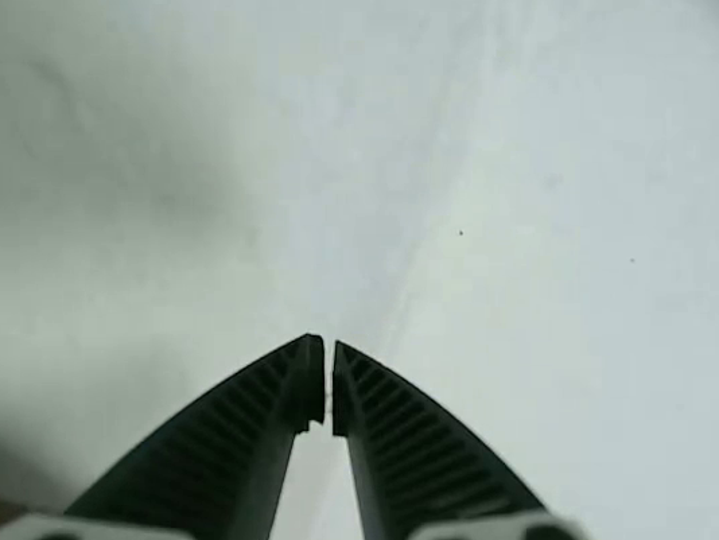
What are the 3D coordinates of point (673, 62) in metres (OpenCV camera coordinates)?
(0.091, -0.060, 0.177)

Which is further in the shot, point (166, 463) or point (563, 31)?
point (563, 31)

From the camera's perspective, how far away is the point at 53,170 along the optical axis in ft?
0.491

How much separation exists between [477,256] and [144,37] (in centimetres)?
10.6

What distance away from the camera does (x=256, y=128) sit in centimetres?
15.7

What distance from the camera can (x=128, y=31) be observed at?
147 millimetres

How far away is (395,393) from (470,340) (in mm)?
77

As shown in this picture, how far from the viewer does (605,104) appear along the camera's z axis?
0.175 metres

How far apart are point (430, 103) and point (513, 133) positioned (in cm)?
2.6

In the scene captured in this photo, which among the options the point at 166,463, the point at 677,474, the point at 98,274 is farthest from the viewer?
the point at 677,474

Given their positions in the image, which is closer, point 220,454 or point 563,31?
point 220,454

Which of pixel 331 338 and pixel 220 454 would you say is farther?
pixel 331 338

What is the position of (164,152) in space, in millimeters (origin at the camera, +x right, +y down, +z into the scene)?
(-49, -30, 154)

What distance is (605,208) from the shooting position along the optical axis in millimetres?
182

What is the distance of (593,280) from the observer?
0.614ft

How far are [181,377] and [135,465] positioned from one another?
0.253 feet

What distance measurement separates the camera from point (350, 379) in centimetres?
11.5

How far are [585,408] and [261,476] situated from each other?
0.440ft

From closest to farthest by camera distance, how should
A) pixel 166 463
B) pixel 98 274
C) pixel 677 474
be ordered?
pixel 166 463
pixel 98 274
pixel 677 474

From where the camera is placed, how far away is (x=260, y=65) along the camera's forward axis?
6.07 inches

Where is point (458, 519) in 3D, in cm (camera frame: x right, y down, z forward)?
(1.3, 3.4, 8.2)

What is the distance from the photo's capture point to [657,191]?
0.607 feet

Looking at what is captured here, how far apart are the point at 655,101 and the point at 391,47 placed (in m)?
0.081
